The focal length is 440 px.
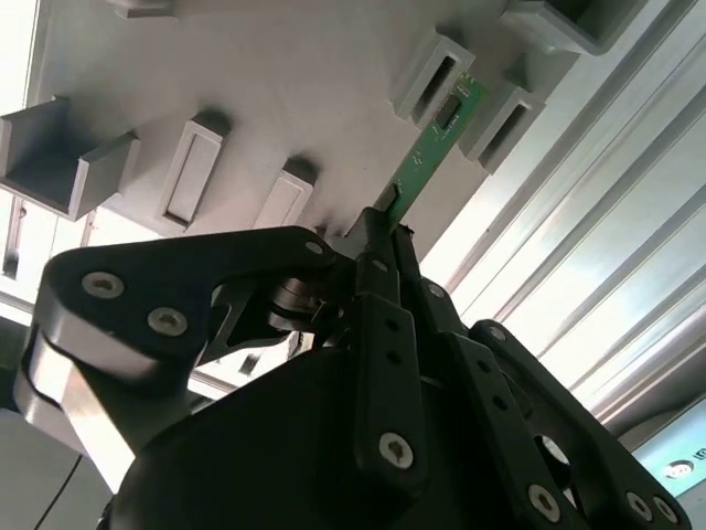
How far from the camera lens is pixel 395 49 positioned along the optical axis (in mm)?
189

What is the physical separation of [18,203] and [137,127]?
0.097 metres

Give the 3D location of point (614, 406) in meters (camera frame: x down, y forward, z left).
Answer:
(0.102, 0.305, -0.186)

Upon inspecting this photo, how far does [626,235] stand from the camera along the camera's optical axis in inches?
9.29

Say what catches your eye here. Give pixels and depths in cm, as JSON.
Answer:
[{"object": "grey holder plate", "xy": [276, 99], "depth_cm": 20.1}]

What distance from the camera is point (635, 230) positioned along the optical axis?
9.21 inches

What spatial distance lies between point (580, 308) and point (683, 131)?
10.8 cm

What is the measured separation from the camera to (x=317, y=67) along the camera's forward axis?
194mm

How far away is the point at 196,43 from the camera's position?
7.50 inches

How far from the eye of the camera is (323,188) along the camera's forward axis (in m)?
0.223

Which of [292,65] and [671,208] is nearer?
[292,65]

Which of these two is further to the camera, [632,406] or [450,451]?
[632,406]

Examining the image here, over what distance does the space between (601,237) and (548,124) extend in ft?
0.243

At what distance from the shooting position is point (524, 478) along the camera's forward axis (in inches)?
2.75

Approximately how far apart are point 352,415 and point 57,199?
0.624ft

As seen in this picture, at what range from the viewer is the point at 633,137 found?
209 mm

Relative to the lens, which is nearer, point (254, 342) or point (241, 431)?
point (241, 431)

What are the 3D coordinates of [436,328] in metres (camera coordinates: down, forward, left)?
(0.017, 0.112, -0.022)
